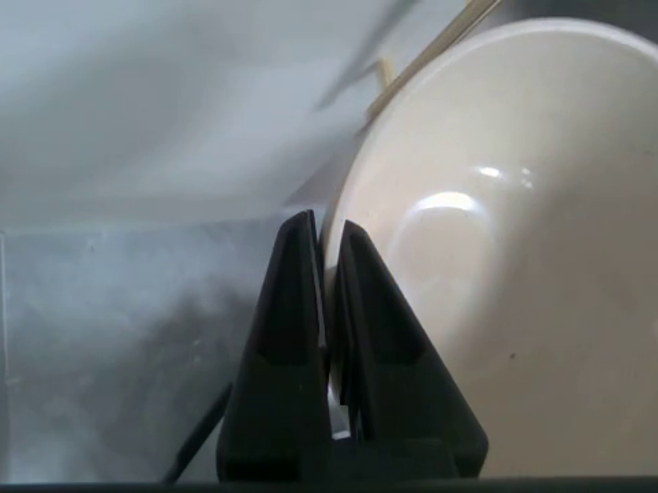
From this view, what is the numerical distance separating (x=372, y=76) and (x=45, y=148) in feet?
0.786

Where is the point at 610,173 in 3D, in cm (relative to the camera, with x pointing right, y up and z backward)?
(9.7, 2.5, -16.4)

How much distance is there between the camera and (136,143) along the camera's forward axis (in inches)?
13.17

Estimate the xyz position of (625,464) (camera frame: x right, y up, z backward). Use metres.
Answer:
(0.094, -0.070, -0.149)

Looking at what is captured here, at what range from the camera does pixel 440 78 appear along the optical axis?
4.69 inches

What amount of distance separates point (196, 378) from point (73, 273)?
279 mm

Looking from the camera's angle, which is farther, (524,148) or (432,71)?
(524,148)

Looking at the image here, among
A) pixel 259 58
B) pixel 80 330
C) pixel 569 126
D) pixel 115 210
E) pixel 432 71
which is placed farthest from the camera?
pixel 80 330

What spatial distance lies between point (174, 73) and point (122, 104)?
4.7 cm

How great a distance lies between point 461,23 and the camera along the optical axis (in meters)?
0.243

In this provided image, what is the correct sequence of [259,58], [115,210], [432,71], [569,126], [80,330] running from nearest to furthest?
[432,71] → [569,126] → [259,58] → [115,210] → [80,330]

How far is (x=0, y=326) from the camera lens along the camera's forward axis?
667 millimetres

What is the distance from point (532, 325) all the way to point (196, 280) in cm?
69.3

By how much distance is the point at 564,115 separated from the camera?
152 mm

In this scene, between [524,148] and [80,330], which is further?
[80,330]

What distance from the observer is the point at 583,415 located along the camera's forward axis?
0.528ft

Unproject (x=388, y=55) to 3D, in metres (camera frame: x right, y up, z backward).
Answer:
(0.035, 0.115, -0.274)

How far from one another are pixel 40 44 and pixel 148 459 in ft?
2.387

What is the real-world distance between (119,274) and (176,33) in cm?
62.5

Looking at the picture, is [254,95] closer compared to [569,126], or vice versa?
[569,126]

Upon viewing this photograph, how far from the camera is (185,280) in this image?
2.579 ft

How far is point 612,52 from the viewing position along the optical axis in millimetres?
129

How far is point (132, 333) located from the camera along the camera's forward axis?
0.743 metres
